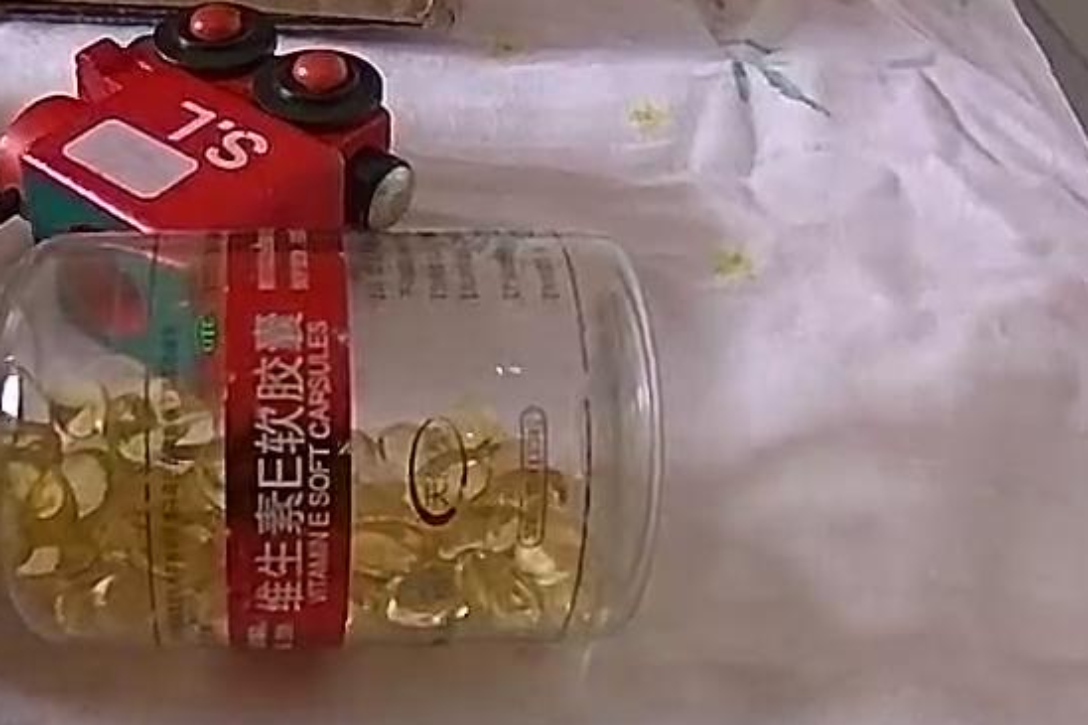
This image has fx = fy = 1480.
viewer distance to the bottle @ (x=274, y=439) = 6 inches.
camera range to the red label = 6 inches.
